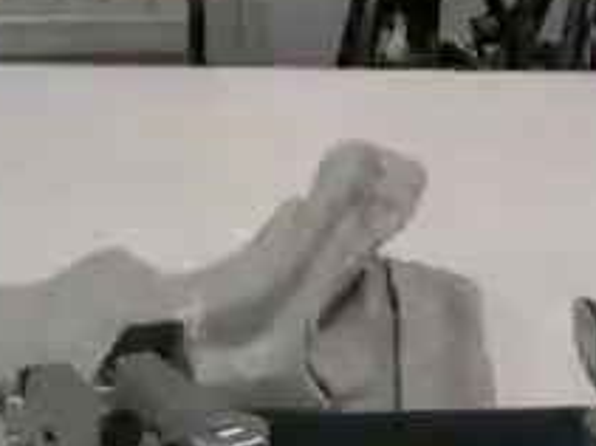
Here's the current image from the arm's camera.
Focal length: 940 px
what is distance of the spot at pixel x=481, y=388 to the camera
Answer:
Approx. 33 centimetres
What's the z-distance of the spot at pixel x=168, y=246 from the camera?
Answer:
Approx. 43 centimetres
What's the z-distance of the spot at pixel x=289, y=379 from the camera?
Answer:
Approx. 32 centimetres
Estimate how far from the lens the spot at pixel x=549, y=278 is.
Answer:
Approx. 40 centimetres
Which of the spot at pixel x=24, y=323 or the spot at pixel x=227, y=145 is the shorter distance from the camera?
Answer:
The spot at pixel x=24, y=323
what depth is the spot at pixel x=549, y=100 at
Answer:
Approx. 60 centimetres
